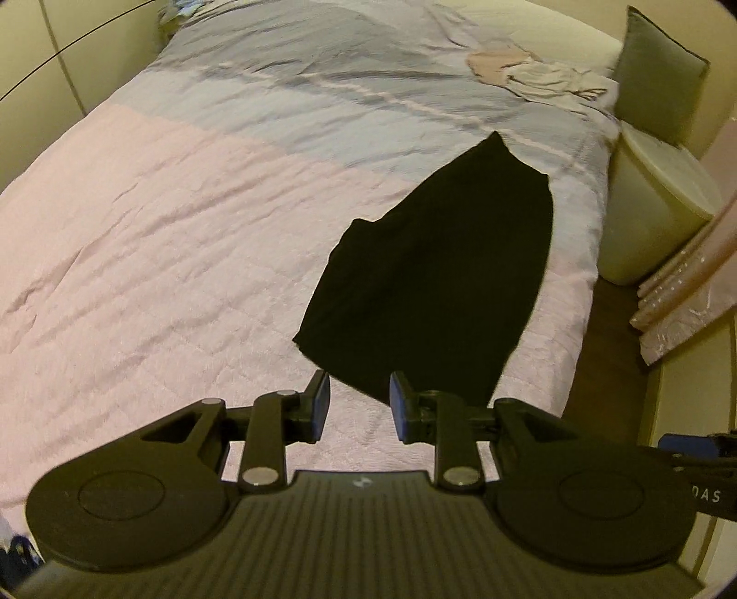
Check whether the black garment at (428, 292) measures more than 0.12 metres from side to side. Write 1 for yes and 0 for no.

1

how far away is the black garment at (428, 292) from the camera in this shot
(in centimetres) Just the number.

40.6

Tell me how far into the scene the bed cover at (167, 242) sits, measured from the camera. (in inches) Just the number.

18.5

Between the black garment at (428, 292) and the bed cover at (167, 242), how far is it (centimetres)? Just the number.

39.8

